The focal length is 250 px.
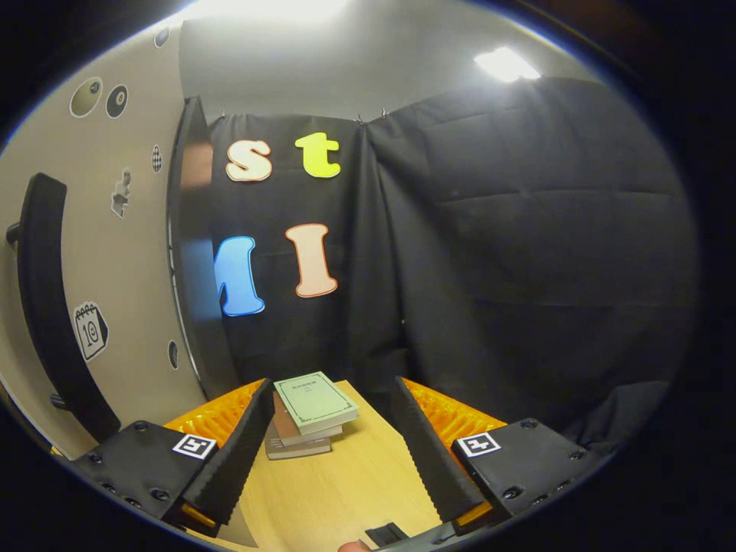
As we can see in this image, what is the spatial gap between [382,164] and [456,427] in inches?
42.97

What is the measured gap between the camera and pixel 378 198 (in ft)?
3.25

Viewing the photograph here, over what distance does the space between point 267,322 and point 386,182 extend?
2.628ft

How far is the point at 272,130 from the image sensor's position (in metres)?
0.83

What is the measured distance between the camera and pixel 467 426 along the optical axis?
0.09 metres

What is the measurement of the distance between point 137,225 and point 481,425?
347mm

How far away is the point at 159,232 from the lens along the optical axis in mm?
237

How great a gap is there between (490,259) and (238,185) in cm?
92.6

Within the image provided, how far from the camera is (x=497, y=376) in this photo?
0.71m

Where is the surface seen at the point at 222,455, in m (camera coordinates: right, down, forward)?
(-0.049, 0.074, 0.053)

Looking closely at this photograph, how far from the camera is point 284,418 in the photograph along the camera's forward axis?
0.53 meters

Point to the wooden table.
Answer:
(337, 491)

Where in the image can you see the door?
[100, 261]

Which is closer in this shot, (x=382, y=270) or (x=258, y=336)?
(x=258, y=336)

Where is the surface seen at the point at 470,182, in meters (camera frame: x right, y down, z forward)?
(0.354, -0.353, 0.716)

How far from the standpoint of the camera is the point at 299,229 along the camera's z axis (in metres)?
0.87

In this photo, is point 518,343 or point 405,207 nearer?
point 518,343

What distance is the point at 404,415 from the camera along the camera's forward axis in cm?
11.6
